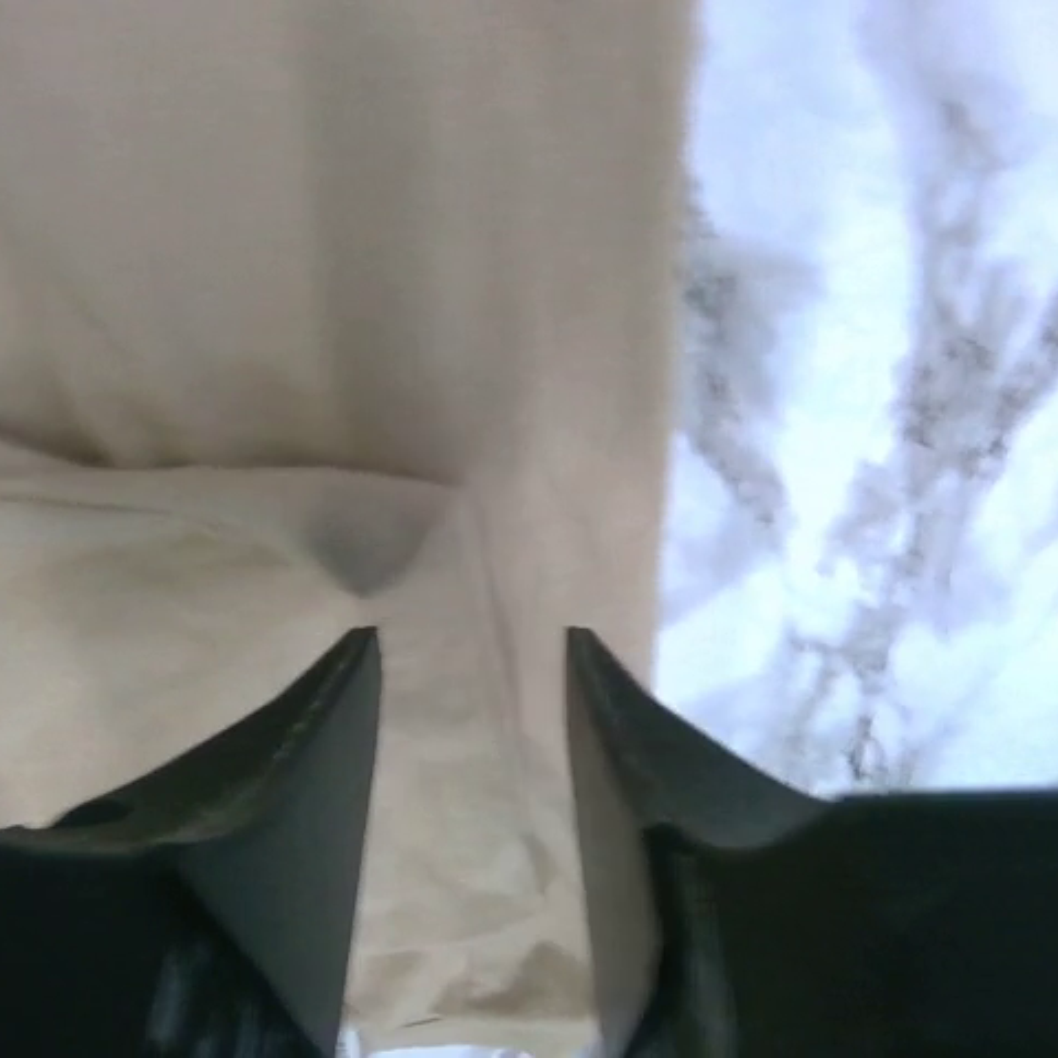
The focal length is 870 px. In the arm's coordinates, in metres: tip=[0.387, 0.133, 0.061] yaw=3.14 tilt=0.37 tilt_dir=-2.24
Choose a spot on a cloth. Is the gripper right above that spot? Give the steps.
Cloth: at (239, 329)
Going straight down, the gripper lands at: (430, 519)
Gap right in the image ≈ -0.032 m
Gap up in the image ≈ 0.046 m
Image right, in the arm's axes = (cos(yaw), sin(yaw)) = (cos(3.14), sin(3.14)) = (-1.000, 0.002)
Image up, in the arm's axes = (-sin(yaw), cos(yaw)) = (-0.002, -1.000)
Move = gap right * image right + gap up * image up = -0.032 * (-1.000, 0.002) + 0.046 * (-0.002, -1.000) = (0.032, -0.046) m
Goal = tip + move = (0.387, 0.133) + (0.032, -0.046) = (0.419, 0.087) m
Distance to move = sqrt(0.032^2 + (-0.046)^2) = 0.056 m
Lined up (within 0.02 m)? 0.056 >= 0.02, so no
